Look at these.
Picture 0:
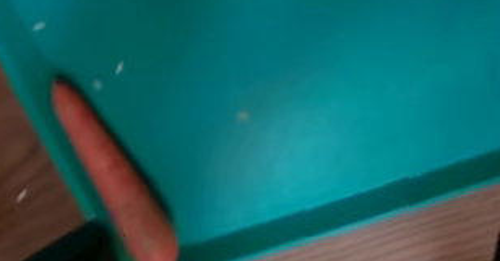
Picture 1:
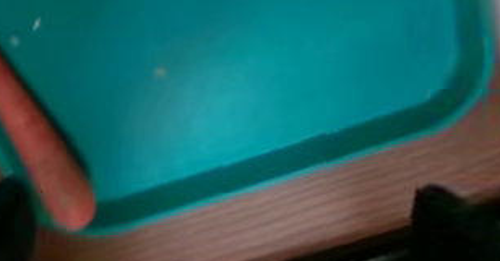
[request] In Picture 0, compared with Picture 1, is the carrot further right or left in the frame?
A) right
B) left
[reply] A
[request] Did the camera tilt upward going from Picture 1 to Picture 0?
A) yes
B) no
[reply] A
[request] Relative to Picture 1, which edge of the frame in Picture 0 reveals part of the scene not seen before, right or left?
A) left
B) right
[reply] A
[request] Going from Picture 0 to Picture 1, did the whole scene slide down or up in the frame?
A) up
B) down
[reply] A
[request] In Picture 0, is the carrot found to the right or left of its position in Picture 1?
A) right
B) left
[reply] A
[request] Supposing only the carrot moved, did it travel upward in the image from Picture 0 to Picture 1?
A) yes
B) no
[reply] A
